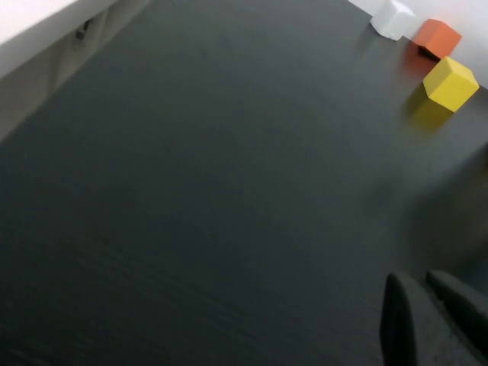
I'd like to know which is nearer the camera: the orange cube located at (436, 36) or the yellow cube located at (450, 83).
yellow cube

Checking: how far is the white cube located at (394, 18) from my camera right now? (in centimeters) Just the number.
55.3

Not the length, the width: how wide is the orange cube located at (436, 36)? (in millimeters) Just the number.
50

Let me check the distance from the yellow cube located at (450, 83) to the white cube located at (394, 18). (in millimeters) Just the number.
121

